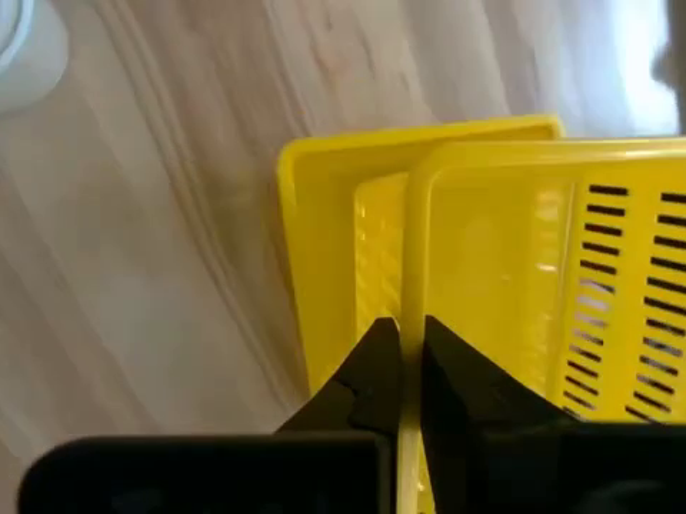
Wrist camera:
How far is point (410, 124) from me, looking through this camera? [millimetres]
about 223mm

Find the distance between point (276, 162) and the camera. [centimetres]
about 20.6cm

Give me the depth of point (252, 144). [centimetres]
about 20.2cm

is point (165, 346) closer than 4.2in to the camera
no

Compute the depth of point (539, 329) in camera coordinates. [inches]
about 6.9in

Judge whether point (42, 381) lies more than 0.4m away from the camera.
no

